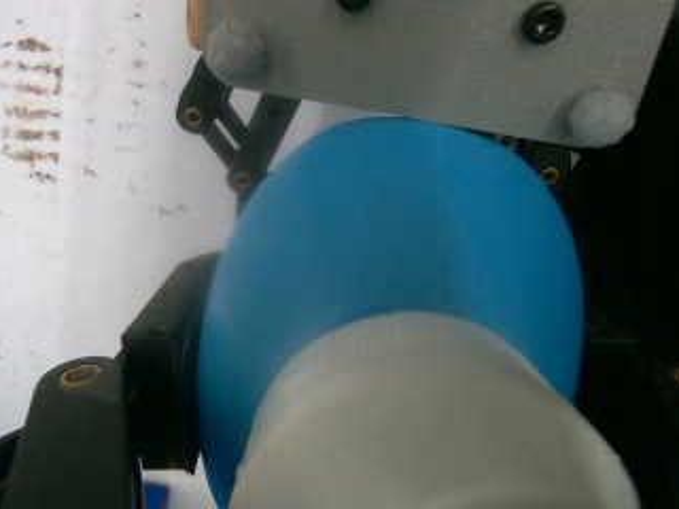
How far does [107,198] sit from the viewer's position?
0.784 ft

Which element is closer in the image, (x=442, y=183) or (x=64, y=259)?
(x=442, y=183)

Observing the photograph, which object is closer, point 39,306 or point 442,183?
point 442,183

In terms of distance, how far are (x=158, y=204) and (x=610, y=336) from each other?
21.6cm

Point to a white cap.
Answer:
[433,423]

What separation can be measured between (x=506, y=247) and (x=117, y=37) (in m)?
0.222

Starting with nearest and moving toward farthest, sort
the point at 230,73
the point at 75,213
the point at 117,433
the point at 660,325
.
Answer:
the point at 117,433 → the point at 230,73 → the point at 75,213 → the point at 660,325

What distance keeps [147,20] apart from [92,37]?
0.029 metres

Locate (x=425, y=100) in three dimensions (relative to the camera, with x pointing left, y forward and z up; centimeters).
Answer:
(-1.6, 8.9, 2.9)

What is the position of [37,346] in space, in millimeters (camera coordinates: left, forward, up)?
(178, 258, -54)

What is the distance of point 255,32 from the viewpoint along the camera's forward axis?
88 millimetres

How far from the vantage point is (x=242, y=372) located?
3.17 inches

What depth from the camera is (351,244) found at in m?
0.077

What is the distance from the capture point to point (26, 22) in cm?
21.4

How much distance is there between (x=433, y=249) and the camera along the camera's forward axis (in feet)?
0.253

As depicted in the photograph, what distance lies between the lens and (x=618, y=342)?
0.091 meters

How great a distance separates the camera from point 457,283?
7.6 cm

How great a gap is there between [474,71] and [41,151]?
0.230 metres
